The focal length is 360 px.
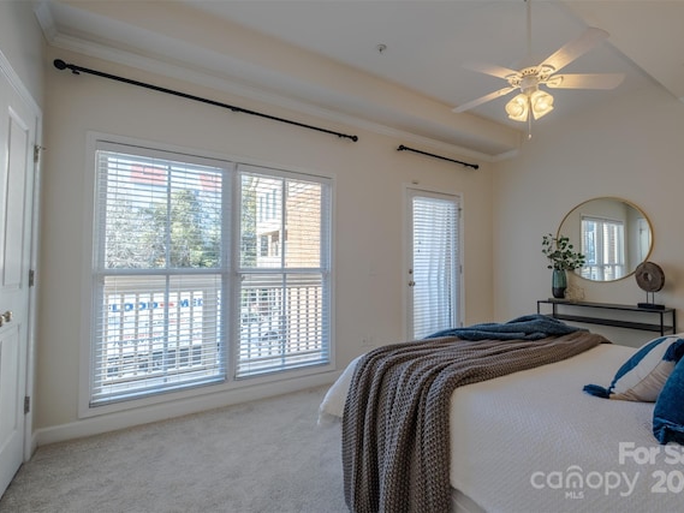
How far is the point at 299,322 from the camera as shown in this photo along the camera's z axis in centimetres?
345

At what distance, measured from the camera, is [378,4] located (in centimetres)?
246

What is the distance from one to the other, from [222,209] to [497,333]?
7.66ft

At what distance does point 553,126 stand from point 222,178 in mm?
3940

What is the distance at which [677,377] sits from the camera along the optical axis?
1.08 metres

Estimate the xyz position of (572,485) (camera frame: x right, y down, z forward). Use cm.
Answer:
(67, 67, 101)

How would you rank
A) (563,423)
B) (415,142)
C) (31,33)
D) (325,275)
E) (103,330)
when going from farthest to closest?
(415,142)
(325,275)
(103,330)
(31,33)
(563,423)

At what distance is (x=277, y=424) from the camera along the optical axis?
2.66 m

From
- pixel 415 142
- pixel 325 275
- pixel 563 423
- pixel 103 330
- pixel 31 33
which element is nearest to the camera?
pixel 563 423

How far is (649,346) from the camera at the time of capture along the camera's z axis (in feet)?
4.96

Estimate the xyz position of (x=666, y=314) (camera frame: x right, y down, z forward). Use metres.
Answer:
(3.18, 0.57, 3.37)

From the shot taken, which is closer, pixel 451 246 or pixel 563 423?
pixel 563 423

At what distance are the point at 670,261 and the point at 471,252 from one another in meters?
2.01

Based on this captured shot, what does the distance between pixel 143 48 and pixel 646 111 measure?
4.64m

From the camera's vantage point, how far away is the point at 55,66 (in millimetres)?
2467

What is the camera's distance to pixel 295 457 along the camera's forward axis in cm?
220

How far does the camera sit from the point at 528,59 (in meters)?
2.09

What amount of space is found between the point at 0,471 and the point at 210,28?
2.93 metres

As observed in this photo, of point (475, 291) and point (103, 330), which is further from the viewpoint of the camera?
point (475, 291)

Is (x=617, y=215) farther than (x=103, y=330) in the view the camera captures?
Yes

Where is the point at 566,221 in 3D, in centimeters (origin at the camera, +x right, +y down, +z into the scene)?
(270, -42, 417)

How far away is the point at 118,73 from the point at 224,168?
37.6 inches

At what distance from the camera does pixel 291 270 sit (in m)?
3.41
